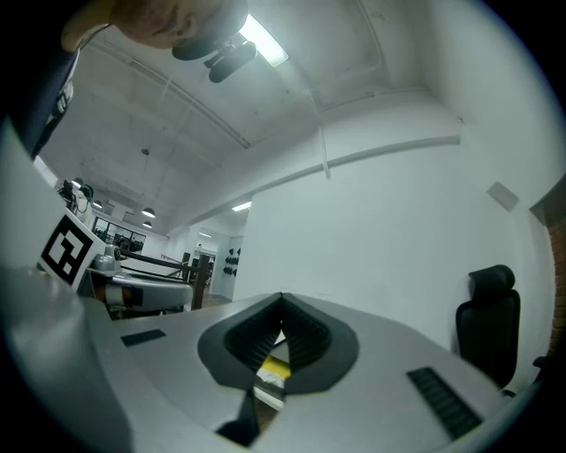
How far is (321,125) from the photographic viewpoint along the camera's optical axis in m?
1.378

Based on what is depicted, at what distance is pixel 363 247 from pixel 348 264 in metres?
0.149

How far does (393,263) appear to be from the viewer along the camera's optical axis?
647 mm

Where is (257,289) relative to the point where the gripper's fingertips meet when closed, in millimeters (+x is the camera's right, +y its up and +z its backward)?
(-240, -546, -1069)

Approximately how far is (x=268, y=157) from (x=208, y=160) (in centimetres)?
222.0

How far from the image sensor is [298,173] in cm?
133.0

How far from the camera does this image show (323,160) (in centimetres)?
115.4

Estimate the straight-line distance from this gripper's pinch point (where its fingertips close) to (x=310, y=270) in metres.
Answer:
0.914

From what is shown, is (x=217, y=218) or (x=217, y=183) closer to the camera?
(x=217, y=183)

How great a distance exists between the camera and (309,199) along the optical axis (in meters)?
1.178

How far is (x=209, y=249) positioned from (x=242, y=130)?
4.290m

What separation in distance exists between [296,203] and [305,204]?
10.2cm

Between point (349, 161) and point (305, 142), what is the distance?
2.251ft

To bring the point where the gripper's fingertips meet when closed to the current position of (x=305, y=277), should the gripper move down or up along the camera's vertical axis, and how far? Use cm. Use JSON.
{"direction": "down", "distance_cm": 33.1}

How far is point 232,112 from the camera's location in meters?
1.802

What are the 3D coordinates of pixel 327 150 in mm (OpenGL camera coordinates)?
(436, 756, -1188)

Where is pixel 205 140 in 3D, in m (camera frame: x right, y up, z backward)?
(-1.769, 1.950, -2.439)

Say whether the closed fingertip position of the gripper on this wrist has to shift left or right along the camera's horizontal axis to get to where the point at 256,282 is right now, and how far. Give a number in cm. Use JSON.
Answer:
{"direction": "left", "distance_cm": 26.3}

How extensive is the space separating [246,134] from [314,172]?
1.845 m

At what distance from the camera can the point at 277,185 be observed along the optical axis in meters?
1.531

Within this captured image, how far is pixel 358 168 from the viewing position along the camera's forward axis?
98.7 centimetres

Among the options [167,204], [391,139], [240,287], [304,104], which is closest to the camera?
[391,139]

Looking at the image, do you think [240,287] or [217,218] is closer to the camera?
[240,287]

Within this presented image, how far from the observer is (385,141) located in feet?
2.769

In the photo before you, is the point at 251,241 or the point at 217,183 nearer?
the point at 251,241

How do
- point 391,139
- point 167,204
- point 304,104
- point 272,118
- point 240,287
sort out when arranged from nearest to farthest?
point 391,139 → point 240,287 → point 304,104 → point 272,118 → point 167,204

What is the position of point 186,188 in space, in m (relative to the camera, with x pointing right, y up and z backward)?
(-3.643, 1.435, -4.204)
